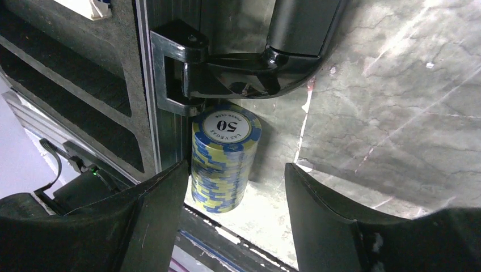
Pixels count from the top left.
The approach-axis offset between the TCP and the handle at 266,62 is 0.8 cm.
Taken left-right from the claw, the handle at 266,62 is located 1.5 cm right.
